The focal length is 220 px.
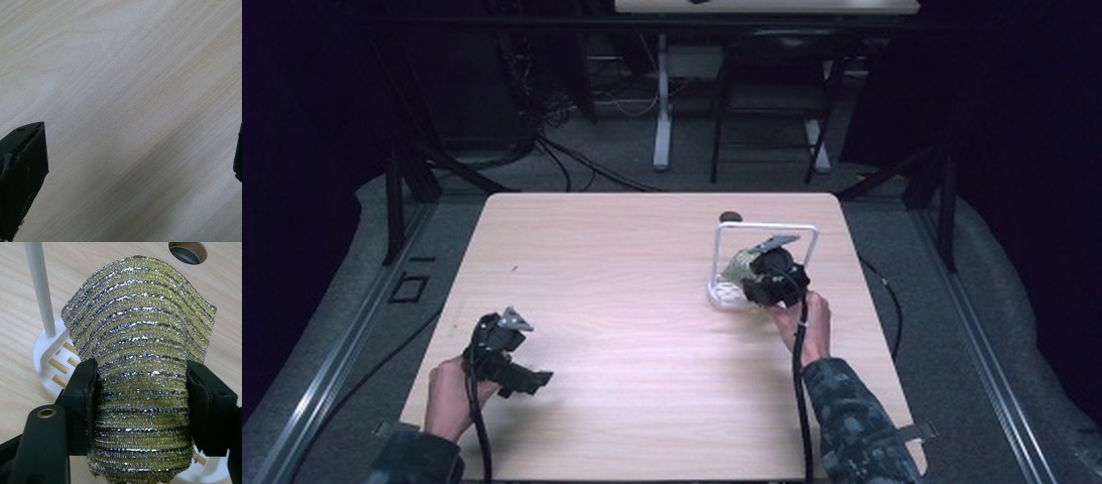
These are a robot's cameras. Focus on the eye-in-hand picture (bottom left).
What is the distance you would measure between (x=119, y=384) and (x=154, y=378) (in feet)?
0.043

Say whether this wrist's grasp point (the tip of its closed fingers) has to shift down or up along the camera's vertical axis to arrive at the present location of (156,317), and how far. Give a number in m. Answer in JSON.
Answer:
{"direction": "up", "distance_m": 0.025}

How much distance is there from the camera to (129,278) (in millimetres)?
92

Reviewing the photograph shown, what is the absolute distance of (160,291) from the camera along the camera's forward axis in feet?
0.302

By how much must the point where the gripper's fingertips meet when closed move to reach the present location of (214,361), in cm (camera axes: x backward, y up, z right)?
(-9.8, 0.8, 8.1)

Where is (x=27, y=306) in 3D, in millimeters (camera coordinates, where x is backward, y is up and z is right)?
(-200, 52, -86)

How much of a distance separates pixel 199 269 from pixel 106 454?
0.250m

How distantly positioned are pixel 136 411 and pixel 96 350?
0.111 feet

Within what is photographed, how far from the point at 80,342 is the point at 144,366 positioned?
0.150 feet

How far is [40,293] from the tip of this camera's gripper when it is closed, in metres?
0.069

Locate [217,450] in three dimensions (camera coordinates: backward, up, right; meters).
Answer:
(-0.077, -0.031, 0.034)

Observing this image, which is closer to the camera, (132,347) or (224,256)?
(132,347)

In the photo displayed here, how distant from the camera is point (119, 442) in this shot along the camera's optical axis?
76 millimetres

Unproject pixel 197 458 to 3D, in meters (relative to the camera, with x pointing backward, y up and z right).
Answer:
(-0.158, -0.069, 0.056)

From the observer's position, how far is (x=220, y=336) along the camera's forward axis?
224mm

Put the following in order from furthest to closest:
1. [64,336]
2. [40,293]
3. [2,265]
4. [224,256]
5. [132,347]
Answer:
1. [224,256]
2. [2,265]
3. [64,336]
4. [40,293]
5. [132,347]

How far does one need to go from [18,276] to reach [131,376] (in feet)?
0.620

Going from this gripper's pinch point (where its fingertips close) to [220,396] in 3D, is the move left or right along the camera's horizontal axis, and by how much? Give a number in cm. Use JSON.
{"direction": "right", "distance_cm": 2.4}

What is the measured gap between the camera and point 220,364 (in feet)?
0.691

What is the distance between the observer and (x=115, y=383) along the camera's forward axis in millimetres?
82

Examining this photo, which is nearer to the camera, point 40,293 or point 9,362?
point 40,293

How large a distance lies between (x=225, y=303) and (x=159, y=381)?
20.8cm

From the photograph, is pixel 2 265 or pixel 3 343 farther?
pixel 2 265

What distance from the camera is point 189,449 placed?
79 mm

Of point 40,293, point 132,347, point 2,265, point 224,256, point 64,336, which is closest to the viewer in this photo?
point 132,347

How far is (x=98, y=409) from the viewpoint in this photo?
8.3 centimetres

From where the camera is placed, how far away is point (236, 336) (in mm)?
228
